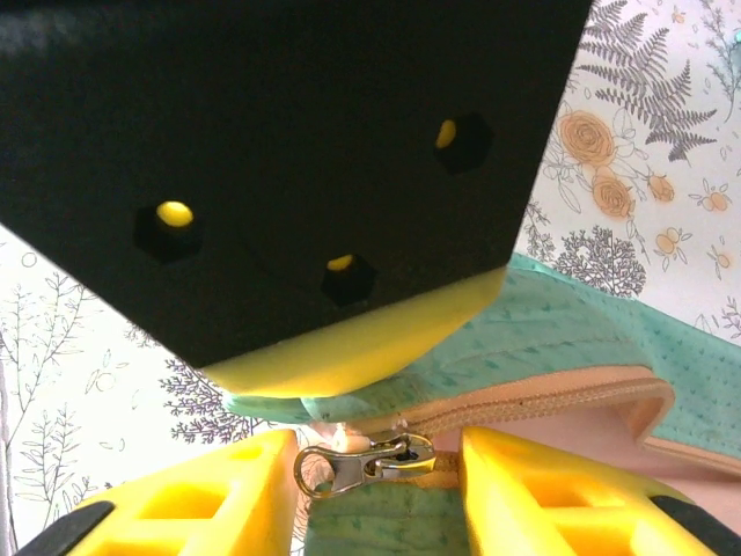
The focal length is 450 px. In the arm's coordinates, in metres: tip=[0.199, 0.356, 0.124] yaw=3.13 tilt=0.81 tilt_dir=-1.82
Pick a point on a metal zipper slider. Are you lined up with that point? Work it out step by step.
Metal zipper slider: at (405, 454)
Going straight down, the gripper lands at: (379, 449)
Offset right in the image ≈ 0.002 m
Offset up in the image ≈ -0.001 m
Image right, in the arm's axes = (cos(yaw), sin(yaw)) = (cos(3.13), sin(3.13)) = (-1.000, 0.012)
Image up, in the arm's axes = (-sin(yaw), cos(yaw)) = (-0.012, -1.000)
Move = offset right · image right + offset up · image up = 0.002 · (-1.000, 0.012) + (-0.001) · (-0.012, -1.000) = (-0.002, 0.001) m
Goal = tip + move = (0.199, 0.356) + (-0.002, 0.001) = (0.197, 0.357) m
Distance to move = √((-0.002)² + 0.001²) = 0.002 m
Lined up (within 0.02 m)? 0.002 < 0.02, so yes
